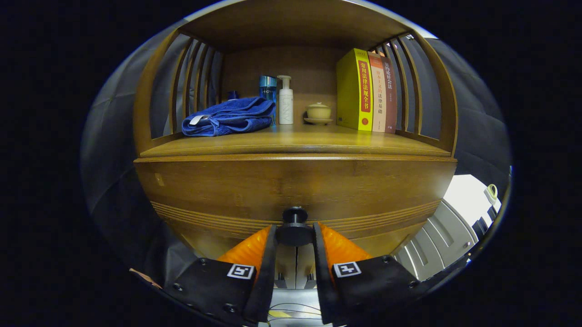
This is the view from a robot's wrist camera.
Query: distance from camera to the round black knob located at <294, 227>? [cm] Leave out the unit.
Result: 11.9
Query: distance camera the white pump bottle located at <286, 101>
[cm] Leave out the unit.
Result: 39.5
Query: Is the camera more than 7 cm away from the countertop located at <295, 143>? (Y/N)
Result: Y
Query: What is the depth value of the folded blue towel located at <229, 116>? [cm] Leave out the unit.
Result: 22.4
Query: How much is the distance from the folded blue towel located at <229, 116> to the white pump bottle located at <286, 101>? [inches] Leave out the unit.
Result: 9.0
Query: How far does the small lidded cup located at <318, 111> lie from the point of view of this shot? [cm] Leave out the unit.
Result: 37.1
